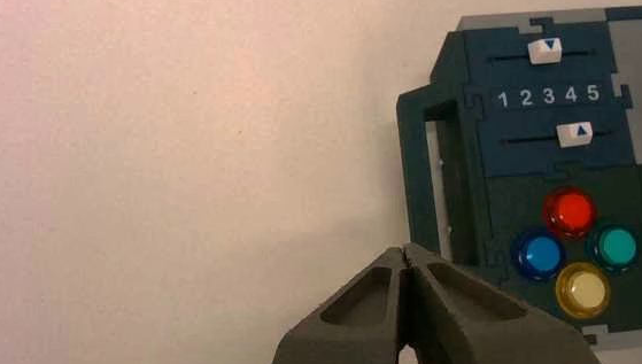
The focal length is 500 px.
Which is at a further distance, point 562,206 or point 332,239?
point 332,239

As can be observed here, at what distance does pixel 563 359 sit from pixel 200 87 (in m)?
0.39

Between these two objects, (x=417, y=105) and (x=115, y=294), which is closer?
(x=417, y=105)

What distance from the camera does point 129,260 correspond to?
39.4 cm

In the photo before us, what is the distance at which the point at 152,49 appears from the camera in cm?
42.5

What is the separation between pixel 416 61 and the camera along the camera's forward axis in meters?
0.41

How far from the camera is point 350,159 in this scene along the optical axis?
399 mm

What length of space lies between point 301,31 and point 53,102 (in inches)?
8.17

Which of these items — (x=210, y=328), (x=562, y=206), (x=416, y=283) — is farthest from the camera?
(x=210, y=328)

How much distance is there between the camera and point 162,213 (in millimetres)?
399

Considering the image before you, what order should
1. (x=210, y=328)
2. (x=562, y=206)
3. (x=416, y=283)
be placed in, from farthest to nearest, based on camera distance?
1. (x=210, y=328)
2. (x=562, y=206)
3. (x=416, y=283)

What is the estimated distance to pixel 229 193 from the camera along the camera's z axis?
39.9 cm

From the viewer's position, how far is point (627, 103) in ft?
1.00

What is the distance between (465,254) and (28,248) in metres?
0.33

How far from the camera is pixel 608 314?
0.28 m

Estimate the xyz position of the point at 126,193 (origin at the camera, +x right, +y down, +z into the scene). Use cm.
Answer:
(-14.9, 0.9, 40.4)

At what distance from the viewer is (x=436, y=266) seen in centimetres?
11.7

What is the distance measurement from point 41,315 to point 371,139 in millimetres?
281

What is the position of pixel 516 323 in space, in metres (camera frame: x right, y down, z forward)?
(0.034, 0.025, 0.083)

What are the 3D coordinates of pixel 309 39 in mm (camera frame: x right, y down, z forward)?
(-8, -119, 419)

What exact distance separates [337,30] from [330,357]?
37.5cm

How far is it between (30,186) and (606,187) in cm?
42.0
